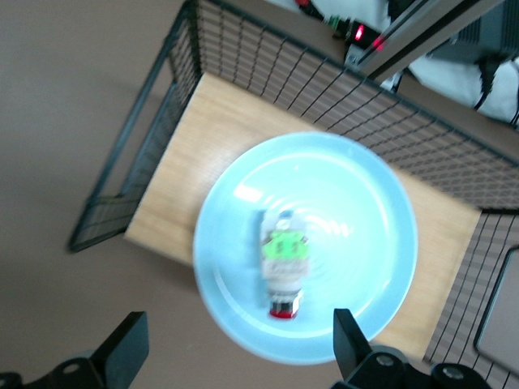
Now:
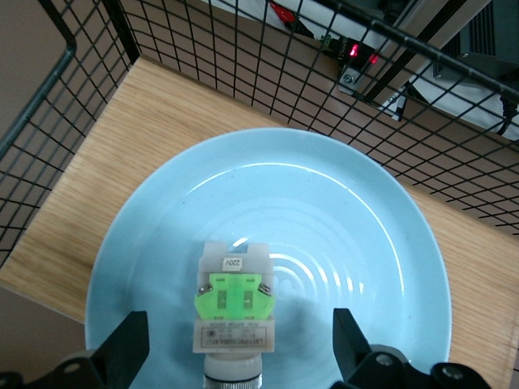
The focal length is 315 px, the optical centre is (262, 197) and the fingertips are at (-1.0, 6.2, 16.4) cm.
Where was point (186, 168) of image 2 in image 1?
[247, 162]
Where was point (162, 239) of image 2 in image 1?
[232, 209]
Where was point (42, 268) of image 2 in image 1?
[154, 227]
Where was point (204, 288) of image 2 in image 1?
[267, 240]
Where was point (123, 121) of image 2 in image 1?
[197, 123]
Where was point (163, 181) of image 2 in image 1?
[233, 171]
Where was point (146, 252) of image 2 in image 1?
[223, 217]
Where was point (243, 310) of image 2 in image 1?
[292, 253]
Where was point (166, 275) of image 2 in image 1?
[236, 232]
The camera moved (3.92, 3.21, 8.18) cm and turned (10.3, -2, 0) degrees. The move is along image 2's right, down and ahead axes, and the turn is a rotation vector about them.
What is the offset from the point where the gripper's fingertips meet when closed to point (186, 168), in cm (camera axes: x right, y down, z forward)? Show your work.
Match in image 1: (247, 162)
Lens distortion: small
With the camera's turn undone = (247, 162) rotated by (-10.3, 2, 0) degrees = (258, 219)
Shift in x = 258 - 186 = 72 px
Pixels from centre = 258 - 262 = -4 px
Depth = (focal length × move right - pixels from centre × move ahead) / shift = (315 × 3.92 - (-4) × 8.18) / 72 = (1234.8 - (-32.72)) / 72 = 1267.52 / 72 = 17.6 cm
Right of the camera = (x - centre x) × depth / focal length = (186 - 262) × 17.6 / 315 = -4.2 cm
Down from the camera = (y - centre y) × depth / focal length = (168 - 197) × 17.6 / 315 = -1.6 cm
Offset = (right, down, depth) - fingertips = (-4.2, -1.6, 17.6) - (-1.0, 6.2, 16.4) = (-3.2, -7.8, 1.2) cm
If I closed now, would that point be between the fingertips? no
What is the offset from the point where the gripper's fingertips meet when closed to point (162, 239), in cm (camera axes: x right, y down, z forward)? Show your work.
Match in image 1: (232, 209)
Lens distortion: small
With the camera's turn undone = (232, 209) rotated by (-10.3, 2, 0) degrees = (243, 267)
Shift in x = 243 - 162 = 81 px
Pixels from centre = 243 - 262 = -19 px
Depth = (focal length × move right - pixels from centre × move ahead) / shift = (315 × 3.92 - (-19) × 8.18) / 81 = (1234.8 - (-155.42)) / 81 = 1390.22 / 81 = 17.2 cm
Right of the camera = (x - centre x) × depth / focal length = (162 - 262) × 17.2 / 315 = -5.5 cm
Down from the camera = (y - centre y) × depth / focal length = (239 - 197) × 17.2 / 315 = 2.3 cm
Offset = (right, down, depth) - fingertips = (-5.5, 2.3, 17.2) - (-1.0, 6.2, 16.4) = (-4.5, -3.9, 0.8) cm
If I closed now, would that point be between the fingertips? no
